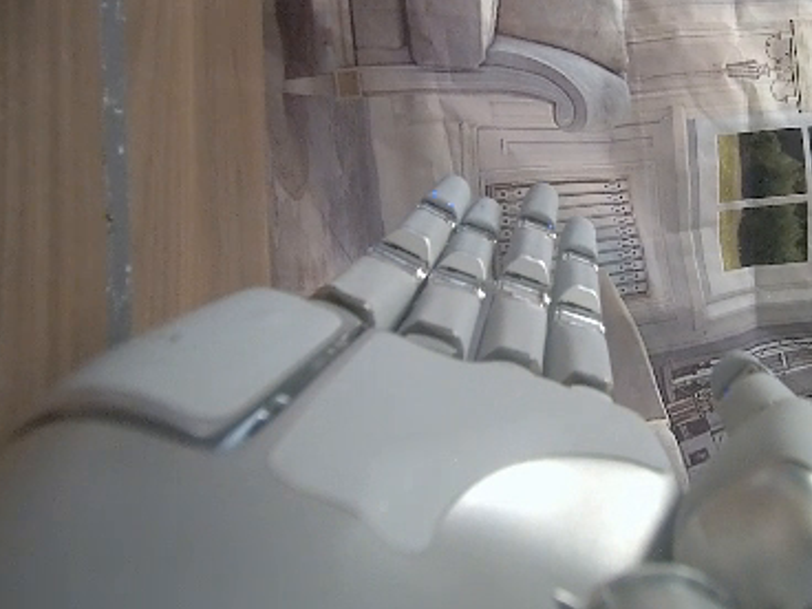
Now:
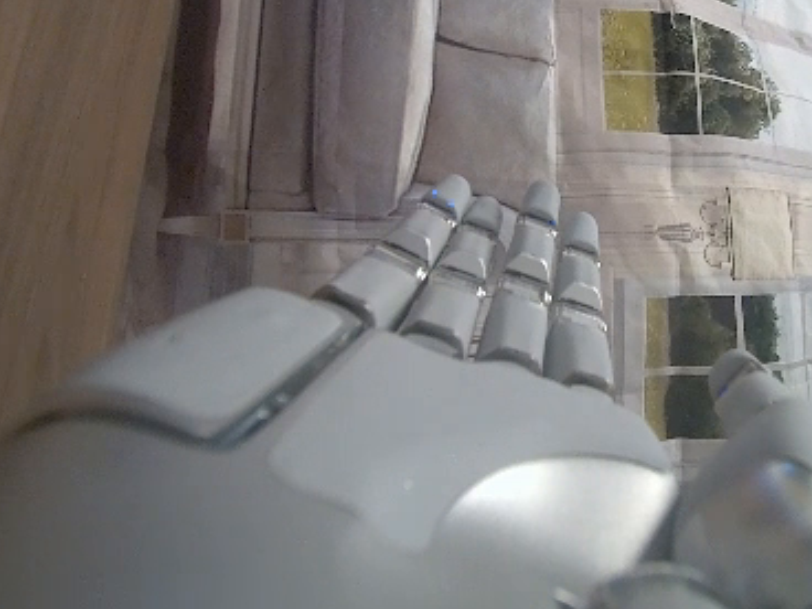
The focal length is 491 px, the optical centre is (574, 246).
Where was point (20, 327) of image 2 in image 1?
[226, 146]
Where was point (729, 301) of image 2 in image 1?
[796, 133]
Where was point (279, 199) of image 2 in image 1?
[383, 54]
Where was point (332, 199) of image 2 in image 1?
[428, 52]
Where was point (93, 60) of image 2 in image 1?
out of view
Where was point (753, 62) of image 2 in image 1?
out of view
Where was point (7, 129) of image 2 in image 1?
out of view
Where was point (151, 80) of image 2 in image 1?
out of view
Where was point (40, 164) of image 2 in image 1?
out of view
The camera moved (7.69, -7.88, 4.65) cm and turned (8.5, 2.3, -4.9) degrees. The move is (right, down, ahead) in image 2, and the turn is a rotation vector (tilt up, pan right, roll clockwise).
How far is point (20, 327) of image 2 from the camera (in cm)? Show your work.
Match in image 1: (226, 146)
Lens distortion: small
Without the rotation = (226, 146) rotated by (-8.5, -2.3, 4.9) degrees = (211, 188)
Parallax in x = 211 - 20 = 191 px
Pixels from centre = 211 - 574 = -363 px
Depth = (focal length * move right - pixels from centre * move ahead) / parallax = (491 * 7.69 - (-363) * 4.65) / 191 = (3775.79 - (-1687.95)) / 191 = 5463.74 / 191 = 28.6 cm
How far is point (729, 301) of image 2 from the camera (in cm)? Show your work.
Match in image 1: (796, 133)
Lens distortion: small, but non-square pixels can throw off triangulation
Depth: about 62.2 cm
